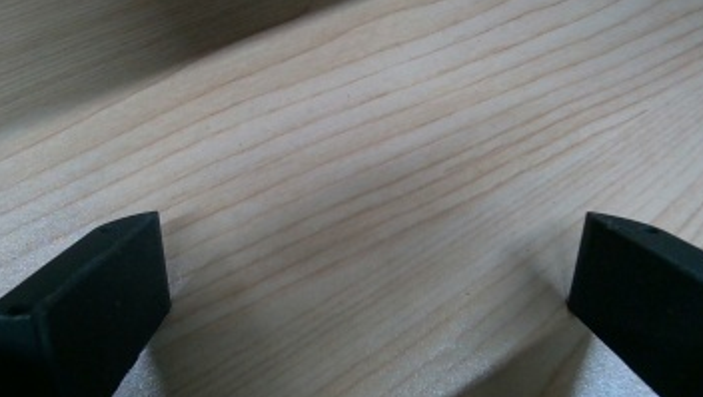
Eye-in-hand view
<question>Judging by depth only, is the point at (376,242) nearer to the viewer than the point at (86,356)? (yes/no)</question>
<answer>No.</answer>
<question>distance from camera to the point at (482,96), in mm? Reply in plain English.</question>
<answer>I'd estimate 148 millimeters.</answer>
<question>How far away from the viewer does the point at (296,44) sit, in mm? Reply in plain English.</question>
<answer>About 149 millimeters.</answer>
<question>Camera-to-point at (306,216) range, in mm? Reply in plain English.</question>
<answer>127 millimeters from the camera.</answer>
<question>Camera-to-point at (134,164) range, in mm? Reply in plain English.</question>
<answer>Looks like 128 millimeters.</answer>
